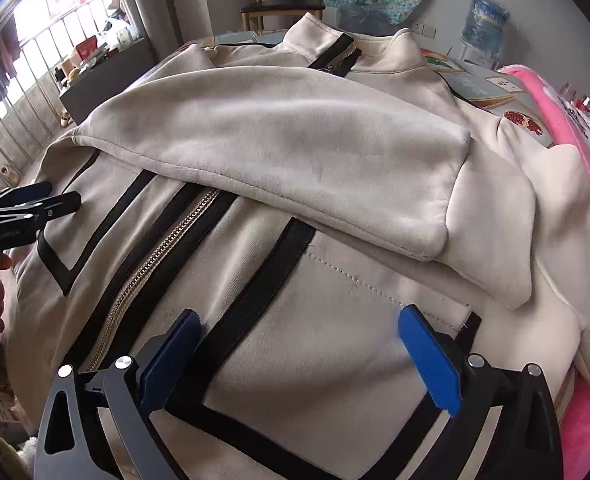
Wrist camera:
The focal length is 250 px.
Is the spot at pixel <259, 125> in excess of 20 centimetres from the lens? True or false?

false

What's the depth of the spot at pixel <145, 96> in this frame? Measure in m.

approximately 0.166 metres

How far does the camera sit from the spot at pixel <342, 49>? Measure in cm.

approximately 22.3 centimetres

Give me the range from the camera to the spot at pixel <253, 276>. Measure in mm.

approximately 119 millimetres

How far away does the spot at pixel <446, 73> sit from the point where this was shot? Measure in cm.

approximately 26.2 centimetres

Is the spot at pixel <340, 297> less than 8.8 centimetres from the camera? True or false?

false

